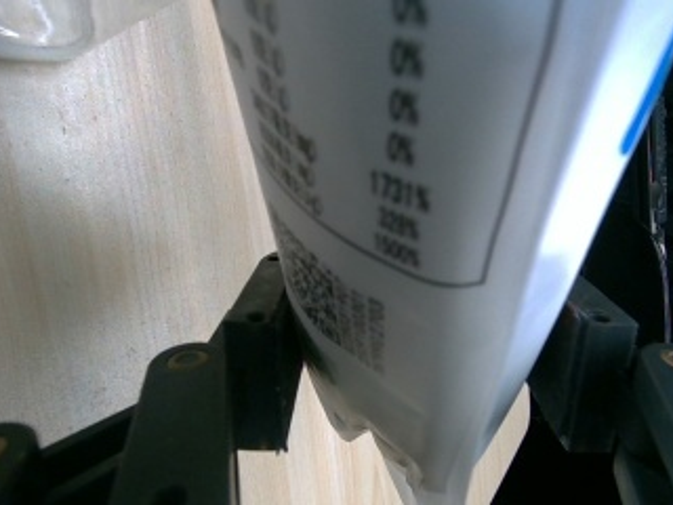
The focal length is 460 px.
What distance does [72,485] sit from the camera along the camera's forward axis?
0.064 meters

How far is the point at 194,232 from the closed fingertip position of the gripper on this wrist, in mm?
96

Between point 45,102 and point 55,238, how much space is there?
4.0cm

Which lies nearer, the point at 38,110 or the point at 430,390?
the point at 430,390

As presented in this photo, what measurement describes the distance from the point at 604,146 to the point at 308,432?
207 millimetres

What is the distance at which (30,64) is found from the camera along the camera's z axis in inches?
5.33

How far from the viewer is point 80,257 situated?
144mm

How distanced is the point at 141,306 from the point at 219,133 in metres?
0.074

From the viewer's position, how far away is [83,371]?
14.4cm

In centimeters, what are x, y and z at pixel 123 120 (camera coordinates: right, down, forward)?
(-7.0, -4.4, 15.6)

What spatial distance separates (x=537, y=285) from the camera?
5.3 centimetres

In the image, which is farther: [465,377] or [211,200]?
[211,200]

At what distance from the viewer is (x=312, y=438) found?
223 millimetres

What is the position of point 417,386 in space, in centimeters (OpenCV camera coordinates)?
(1.2, 1.9, 6.6)

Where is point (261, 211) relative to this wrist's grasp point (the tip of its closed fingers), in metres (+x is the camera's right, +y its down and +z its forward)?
(-0.048, -0.024, 0.091)

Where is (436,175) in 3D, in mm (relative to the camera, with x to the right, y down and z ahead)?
(10, -7, 44)

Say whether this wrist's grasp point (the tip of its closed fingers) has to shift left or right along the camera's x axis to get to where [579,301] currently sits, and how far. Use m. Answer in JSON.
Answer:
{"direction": "right", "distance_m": 0.026}

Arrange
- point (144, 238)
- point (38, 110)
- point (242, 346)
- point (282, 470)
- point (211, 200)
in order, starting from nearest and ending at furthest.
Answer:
point (242, 346), point (38, 110), point (144, 238), point (211, 200), point (282, 470)

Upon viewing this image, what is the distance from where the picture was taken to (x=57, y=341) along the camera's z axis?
0.455 feet

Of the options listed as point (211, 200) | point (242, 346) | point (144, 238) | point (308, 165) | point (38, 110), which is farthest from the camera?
point (211, 200)

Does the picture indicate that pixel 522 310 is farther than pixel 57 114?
No

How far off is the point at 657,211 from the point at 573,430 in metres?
1.446

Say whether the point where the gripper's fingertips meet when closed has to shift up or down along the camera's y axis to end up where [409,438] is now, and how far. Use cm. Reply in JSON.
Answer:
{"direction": "down", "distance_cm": 2.5}

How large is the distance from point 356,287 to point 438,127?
0.025 metres

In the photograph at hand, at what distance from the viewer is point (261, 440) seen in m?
0.079

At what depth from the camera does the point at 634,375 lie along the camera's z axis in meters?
0.068

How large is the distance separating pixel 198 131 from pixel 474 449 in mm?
151
